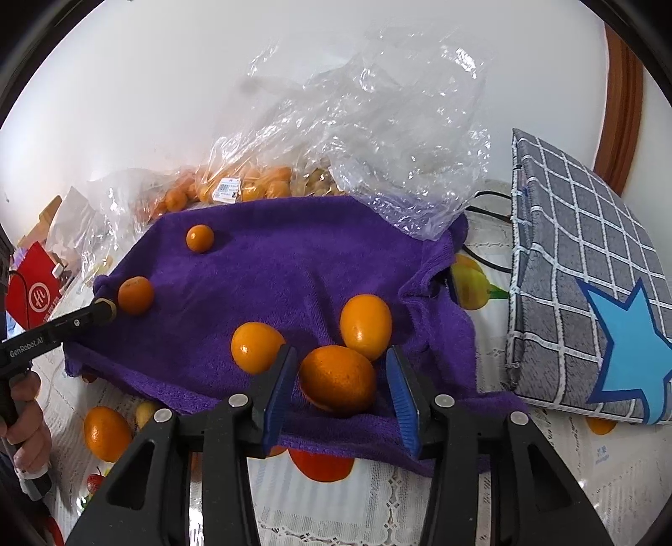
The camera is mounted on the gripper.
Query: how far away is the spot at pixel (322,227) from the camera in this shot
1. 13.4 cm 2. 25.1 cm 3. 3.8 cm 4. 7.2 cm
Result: 2
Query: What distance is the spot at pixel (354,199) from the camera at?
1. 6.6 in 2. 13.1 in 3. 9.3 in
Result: 3
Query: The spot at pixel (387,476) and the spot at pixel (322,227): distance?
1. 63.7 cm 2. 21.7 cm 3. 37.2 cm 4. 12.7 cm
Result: 2
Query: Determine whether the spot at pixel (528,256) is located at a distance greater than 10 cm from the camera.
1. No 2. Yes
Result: 2
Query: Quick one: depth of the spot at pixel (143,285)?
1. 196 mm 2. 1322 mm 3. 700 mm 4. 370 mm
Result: 1
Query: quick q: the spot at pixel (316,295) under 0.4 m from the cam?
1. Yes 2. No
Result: 1
